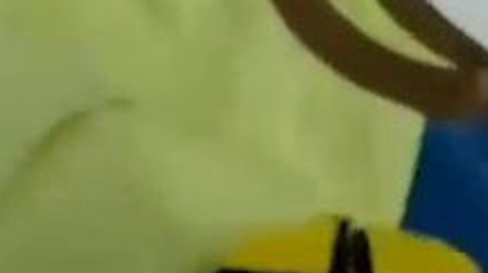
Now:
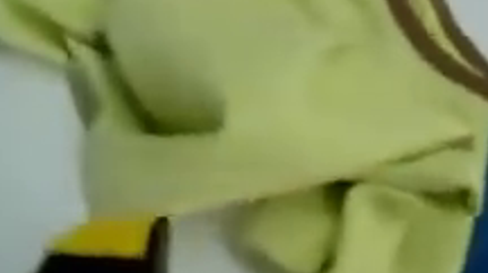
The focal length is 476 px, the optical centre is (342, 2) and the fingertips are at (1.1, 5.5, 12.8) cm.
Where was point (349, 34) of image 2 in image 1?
[191, 27]
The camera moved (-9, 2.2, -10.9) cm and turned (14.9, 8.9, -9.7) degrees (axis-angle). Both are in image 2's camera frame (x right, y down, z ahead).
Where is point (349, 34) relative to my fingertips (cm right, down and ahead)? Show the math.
Same point in image 1: (191, 27)
Lens distortion: small
With the camera's turn undone = (191, 27) rotated by (-14.9, -8.9, 9.7) degrees = (82, 125)
Shift in x = 82 - 349 = -267 px
Pixels from centre = 82 - 342 = -260 px
Depth = (focal length * move right - pixels from centre * move ahead) / shift = (476 * (-9) - (-260) * (-10.9)) / (-267) = (-4284 - 2834) / (-267) = -7118 / (-267) = 26.7 cm
Right of the camera = (x - centre x) * depth / focal length = (349 - 342) * 26.7 / 476 = 0.4 cm
Down from the camera = (y - centre y) * depth / focal length = (34 - 2) * 26.7 / 476 = 1.8 cm
Offset = (right, down, depth) - fingertips = (0.4, 1.8, 26.7) - (1.1, 5.5, 12.8) = (-0.7, -3.7, 13.9) cm
If I closed now, would that point be between the fingertips? no
